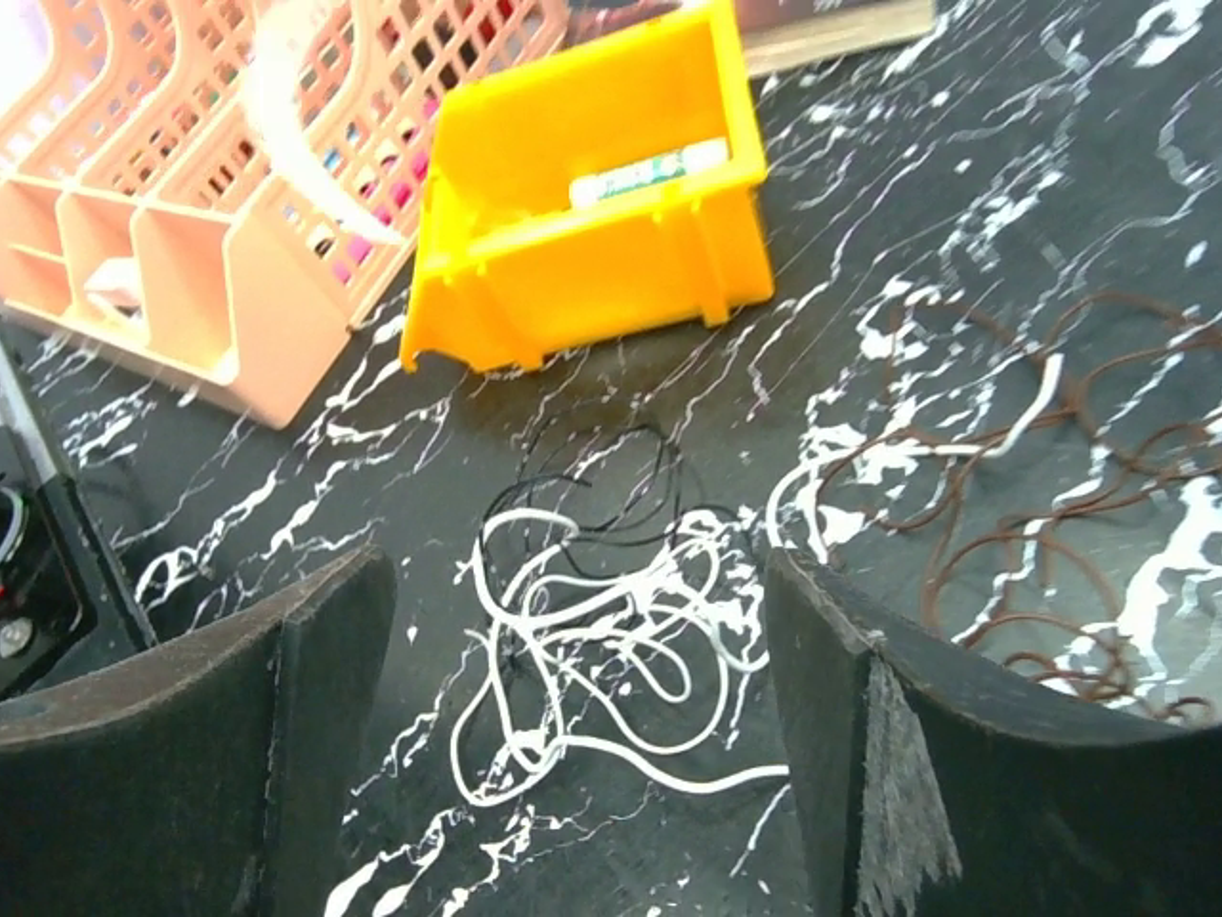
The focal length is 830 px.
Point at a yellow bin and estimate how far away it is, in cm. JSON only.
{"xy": [550, 276], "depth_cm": 34.0}
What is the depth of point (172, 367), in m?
0.425
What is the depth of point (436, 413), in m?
0.402
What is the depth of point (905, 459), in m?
0.308
